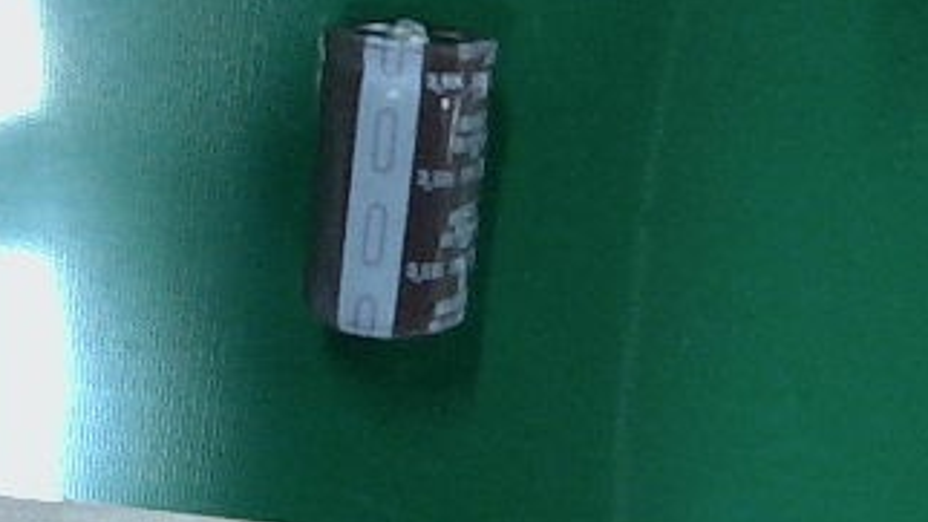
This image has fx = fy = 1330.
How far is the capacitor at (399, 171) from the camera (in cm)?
23.6
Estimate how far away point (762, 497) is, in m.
0.266
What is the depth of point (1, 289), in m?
0.255
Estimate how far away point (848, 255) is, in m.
0.254
